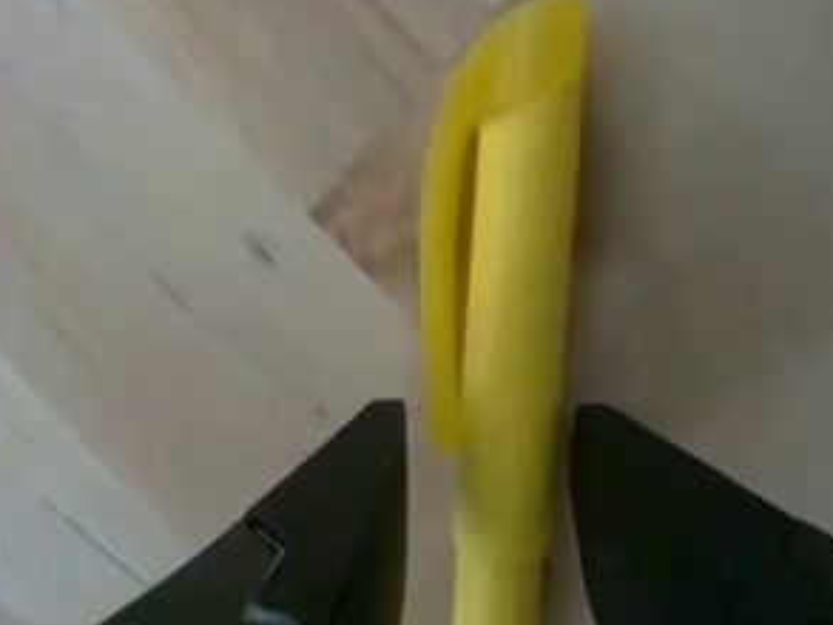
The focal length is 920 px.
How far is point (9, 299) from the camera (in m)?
0.117
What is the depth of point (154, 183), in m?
0.112
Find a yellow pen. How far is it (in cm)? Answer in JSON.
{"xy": [507, 120], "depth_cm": 9.4}
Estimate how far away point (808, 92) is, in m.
0.098
